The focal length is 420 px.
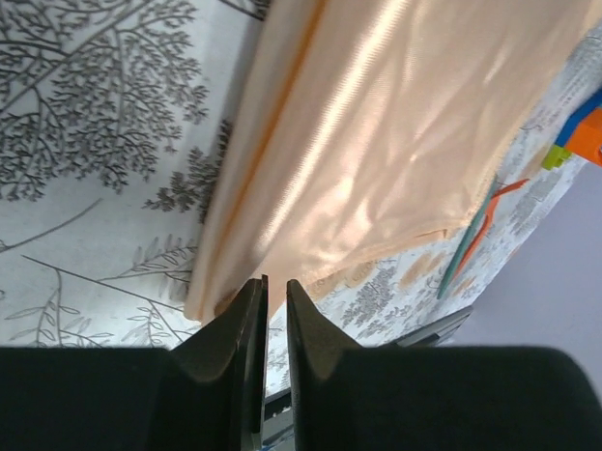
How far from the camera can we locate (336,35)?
120 millimetres

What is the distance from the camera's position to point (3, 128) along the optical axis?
77 mm

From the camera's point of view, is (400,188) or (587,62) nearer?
(400,188)

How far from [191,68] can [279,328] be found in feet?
0.541

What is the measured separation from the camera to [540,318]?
788 mm

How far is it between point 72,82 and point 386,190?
14.7 cm

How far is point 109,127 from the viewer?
3.65 inches

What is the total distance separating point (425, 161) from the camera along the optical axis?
211 mm

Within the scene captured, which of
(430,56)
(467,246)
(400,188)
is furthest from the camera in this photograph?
(467,246)

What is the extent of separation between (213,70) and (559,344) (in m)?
0.869

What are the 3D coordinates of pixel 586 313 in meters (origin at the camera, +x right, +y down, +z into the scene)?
(0.501, 0.155, 0.748)

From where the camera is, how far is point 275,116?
129 mm

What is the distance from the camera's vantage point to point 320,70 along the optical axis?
0.124 m

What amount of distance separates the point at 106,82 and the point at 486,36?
161mm

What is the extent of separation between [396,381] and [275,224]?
117mm

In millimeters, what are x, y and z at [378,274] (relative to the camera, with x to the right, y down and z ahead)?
(53, 34, 293)

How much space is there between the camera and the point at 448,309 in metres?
0.625

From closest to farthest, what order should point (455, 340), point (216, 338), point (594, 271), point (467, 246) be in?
point (216, 338)
point (467, 246)
point (594, 271)
point (455, 340)

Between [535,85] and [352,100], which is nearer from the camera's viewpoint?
[352,100]

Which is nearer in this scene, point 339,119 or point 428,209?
point 339,119

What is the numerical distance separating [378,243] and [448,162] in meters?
0.059

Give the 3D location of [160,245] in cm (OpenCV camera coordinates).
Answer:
(-4.4, 0.6, 12.7)

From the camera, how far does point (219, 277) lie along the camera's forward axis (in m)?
0.150
